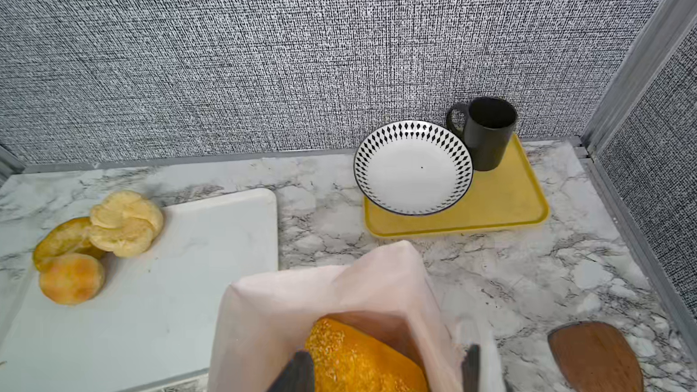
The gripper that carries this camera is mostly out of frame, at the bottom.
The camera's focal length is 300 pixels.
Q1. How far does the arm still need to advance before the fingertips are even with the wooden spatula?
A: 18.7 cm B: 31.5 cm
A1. A

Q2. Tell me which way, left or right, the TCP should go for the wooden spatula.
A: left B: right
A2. B

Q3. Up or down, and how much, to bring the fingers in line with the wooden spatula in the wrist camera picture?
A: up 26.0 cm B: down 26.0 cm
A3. B

